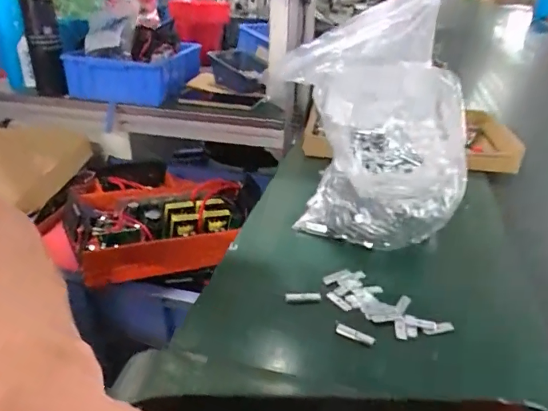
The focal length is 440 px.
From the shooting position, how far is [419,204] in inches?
14.97

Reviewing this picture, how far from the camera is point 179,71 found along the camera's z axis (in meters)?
0.887

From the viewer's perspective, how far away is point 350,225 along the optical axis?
443 millimetres

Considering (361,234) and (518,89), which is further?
(518,89)

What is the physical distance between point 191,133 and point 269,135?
15.5 centimetres

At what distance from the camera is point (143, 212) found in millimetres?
631

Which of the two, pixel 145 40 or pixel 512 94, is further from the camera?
pixel 512 94

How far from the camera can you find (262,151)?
850 millimetres

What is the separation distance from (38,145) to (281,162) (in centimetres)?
49.9

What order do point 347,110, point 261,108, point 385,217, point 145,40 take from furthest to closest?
point 261,108 → point 145,40 → point 347,110 → point 385,217

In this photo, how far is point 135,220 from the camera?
2.051ft

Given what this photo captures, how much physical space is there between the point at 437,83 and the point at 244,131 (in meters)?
0.470

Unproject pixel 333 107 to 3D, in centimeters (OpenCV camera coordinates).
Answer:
(7.6, -12.6, 56.8)

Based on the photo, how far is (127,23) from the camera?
814 millimetres

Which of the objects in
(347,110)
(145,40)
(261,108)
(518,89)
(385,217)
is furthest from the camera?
(518,89)

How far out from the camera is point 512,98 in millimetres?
1722

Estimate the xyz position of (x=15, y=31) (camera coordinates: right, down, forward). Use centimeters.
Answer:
(-47.8, -32.1, 81.2)

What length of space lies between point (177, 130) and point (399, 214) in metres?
0.578

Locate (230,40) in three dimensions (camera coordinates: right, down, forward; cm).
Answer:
(-10.1, -37.8, 101.2)

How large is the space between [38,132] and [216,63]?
38.5 cm

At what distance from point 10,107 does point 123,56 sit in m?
0.286

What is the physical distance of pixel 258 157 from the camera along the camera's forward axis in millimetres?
850
